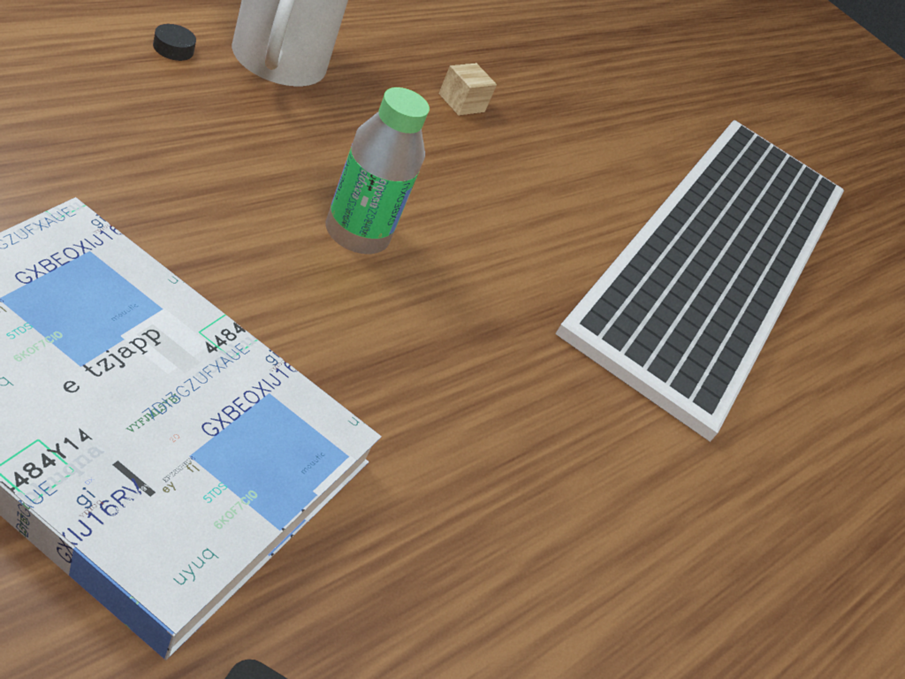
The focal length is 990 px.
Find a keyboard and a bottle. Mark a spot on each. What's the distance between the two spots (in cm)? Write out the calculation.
Keyboard: pixel (706, 278), depth ≈ 79.5 cm
Bottle: pixel (379, 174), depth ≈ 64.2 cm
Offset across the image ≈ 25.8 cm
Depth offset = 79.5 − 64.2 = 15.3 cm
Total distance = √(offset across the image² + depth offset²) = √(25.8² + 15.3²) = 30.0 cm
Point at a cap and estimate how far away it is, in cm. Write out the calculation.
Pixel: (174, 41)
Edges: (154, 38), (194, 45)
Apparent span = √((194 − 154)² + (45 − 38)²) = 41 px
True span ≈ 3.0 cm
Distance from the camera = focal length × true span ÷ apparent span = 990 × 3.0 ÷ 41 = 72.4 cm
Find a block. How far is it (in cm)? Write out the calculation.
Pixel: (467, 88)
Edges: (456, 112), (478, 65)
Apparent span = √((478 − 456)² + (112 − 65)²) = 52 px
True span ≈ 4.6 cm
Distance from the camera = focal length × true span ÷ apparent span = 990 × 4.6 ÷ 52 = 87.6 cm
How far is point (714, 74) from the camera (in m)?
1.100
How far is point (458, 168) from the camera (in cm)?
80.2
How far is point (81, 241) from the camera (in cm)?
57.3
